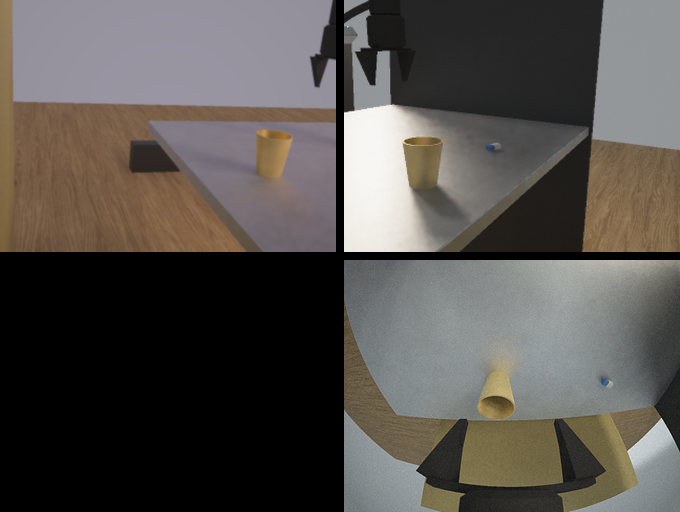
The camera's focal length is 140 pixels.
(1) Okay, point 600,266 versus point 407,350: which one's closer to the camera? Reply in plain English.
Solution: Point 600,266.
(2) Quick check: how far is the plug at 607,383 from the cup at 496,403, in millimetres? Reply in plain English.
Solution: It's about 288 millimetres.
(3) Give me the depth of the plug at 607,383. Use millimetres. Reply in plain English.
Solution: Looks like 320 millimetres.
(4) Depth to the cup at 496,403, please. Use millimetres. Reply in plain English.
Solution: Approximately 306 millimetres.
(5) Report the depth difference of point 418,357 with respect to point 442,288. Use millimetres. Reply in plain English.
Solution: Around 84 millimetres deeper.
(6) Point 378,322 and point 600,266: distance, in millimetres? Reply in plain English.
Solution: It's about 466 millimetres.
